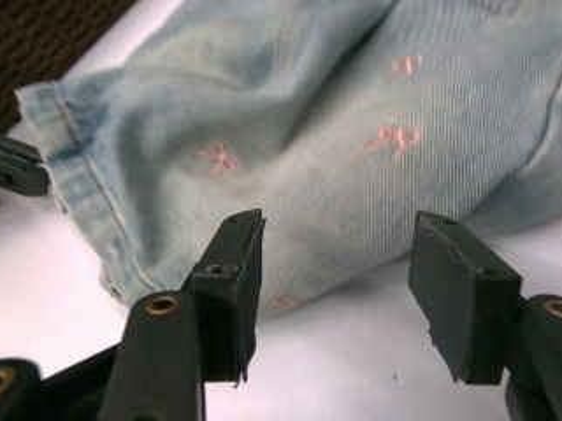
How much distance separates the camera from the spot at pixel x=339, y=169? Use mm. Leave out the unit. 161
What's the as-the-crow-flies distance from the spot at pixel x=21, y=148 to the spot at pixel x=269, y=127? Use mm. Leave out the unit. 177
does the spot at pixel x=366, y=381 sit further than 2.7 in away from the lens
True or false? true
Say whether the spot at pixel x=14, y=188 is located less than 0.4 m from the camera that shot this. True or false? true
